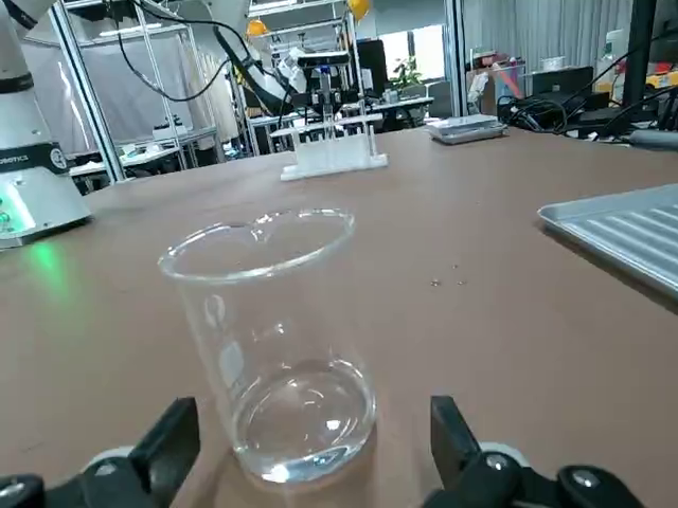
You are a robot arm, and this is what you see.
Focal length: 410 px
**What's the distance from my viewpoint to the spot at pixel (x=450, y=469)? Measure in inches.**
4.5 in

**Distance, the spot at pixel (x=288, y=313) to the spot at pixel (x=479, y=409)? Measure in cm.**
9.9 cm

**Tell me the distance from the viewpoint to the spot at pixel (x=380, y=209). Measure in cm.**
53.8 cm

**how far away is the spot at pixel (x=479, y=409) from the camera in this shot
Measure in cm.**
18.9 cm

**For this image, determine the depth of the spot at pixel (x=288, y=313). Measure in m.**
0.187 m

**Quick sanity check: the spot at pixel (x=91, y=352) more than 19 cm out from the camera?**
Yep

